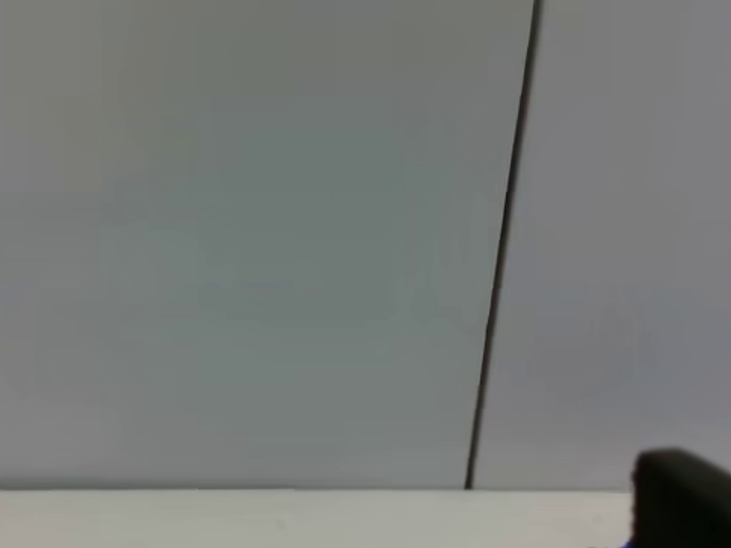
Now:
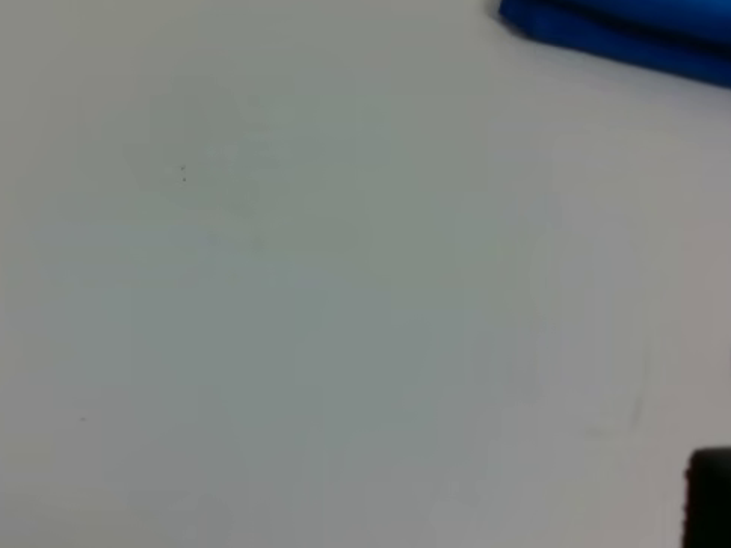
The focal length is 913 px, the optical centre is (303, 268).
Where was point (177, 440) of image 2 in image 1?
out of view
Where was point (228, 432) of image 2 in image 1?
out of view
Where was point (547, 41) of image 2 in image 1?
out of view
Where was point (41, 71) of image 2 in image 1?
out of view
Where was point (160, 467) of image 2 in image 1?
out of view
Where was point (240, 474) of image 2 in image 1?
out of view
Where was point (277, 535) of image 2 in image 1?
out of view
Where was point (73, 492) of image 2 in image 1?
out of view
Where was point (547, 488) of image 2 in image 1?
out of view
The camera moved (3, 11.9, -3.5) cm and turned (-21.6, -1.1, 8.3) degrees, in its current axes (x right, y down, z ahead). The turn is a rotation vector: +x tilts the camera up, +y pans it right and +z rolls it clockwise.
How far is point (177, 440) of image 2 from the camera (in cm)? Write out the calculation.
Match in image 1: out of view, so can't triangulate
Depth by eye ≈ 32.2 cm
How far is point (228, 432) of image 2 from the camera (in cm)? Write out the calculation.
Match in image 1: out of view, so can't triangulate
Depth by eye ≈ 32.3 cm
